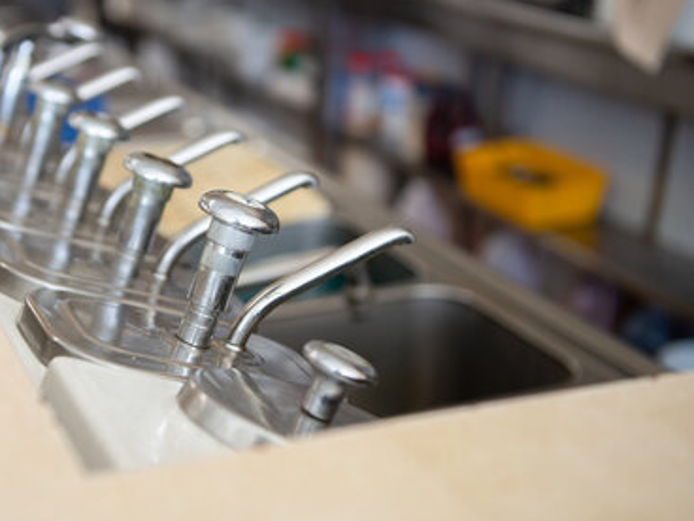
distance from the yellow plastic crate located at 530,184 to the curved metal spout located at 312,278 (m):
1.53
the stainless steel sink located at 429,348 to the chrome soda fountain pump located at 197,321 straight line (m):
0.52
camera-to-curved metal spout located at 312,278 distance (m):
1.01
the stainless steel sink located at 429,348 depth (from camera) (m):
1.53
the chrome soda fountain pump located at 197,321 or the yellow plastic crate located at 530,184 in front:
chrome soda fountain pump
Euclidean pixel 338,46–pixel 447,323 (m):
1.75
depth excess of pixel 338,46 over pixel 606,470 (m):
2.31
